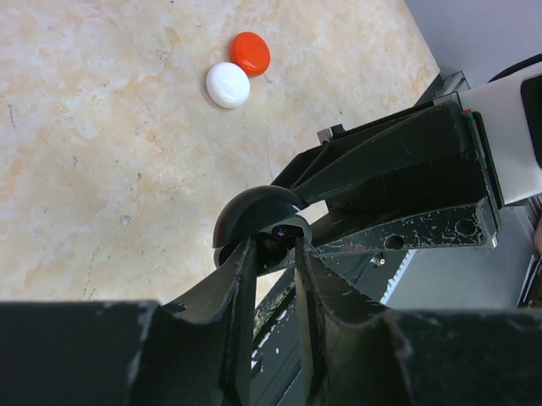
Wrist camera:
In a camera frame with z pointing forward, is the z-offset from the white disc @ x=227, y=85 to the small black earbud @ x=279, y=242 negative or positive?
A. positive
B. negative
B
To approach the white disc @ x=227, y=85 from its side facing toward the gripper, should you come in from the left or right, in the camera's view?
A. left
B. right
B
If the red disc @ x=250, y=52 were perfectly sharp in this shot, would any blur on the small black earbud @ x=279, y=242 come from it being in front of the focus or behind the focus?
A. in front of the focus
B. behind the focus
A
